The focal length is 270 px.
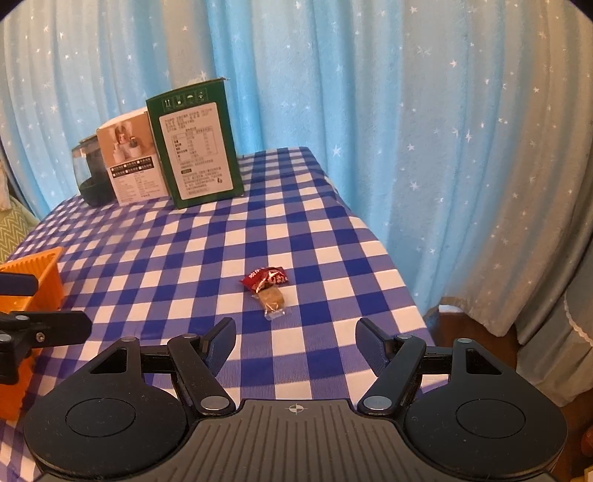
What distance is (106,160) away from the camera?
1.495 ft

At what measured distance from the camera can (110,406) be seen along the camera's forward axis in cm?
4.8

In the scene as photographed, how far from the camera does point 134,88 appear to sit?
24.32 inches

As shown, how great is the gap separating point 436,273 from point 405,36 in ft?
2.477

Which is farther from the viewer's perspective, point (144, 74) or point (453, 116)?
point (144, 74)

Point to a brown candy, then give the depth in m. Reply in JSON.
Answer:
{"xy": [272, 300], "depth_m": 0.261}

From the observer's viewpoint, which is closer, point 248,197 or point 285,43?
point 248,197

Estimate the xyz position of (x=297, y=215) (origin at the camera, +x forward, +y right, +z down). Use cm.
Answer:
(38.9, 0.3, -5.8)

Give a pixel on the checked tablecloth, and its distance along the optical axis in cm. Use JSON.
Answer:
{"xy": [185, 259], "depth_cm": 34.0}

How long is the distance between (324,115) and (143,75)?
0.559m

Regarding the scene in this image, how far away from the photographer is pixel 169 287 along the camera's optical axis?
12.00 inches

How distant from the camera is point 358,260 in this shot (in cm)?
31.1

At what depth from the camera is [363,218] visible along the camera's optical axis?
2.670 ft

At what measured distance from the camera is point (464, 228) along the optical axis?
0.784 meters

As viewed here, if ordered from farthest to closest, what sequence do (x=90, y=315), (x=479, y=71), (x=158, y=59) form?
1. (x=158, y=59)
2. (x=479, y=71)
3. (x=90, y=315)

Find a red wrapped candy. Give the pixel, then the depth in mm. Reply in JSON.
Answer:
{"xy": [265, 278], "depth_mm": 282}

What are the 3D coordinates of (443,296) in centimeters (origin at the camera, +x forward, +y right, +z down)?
(105.1, 62.3, 16.7)

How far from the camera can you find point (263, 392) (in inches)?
7.90

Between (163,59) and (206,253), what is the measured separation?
2.330 feet

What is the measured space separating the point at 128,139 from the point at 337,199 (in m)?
0.415
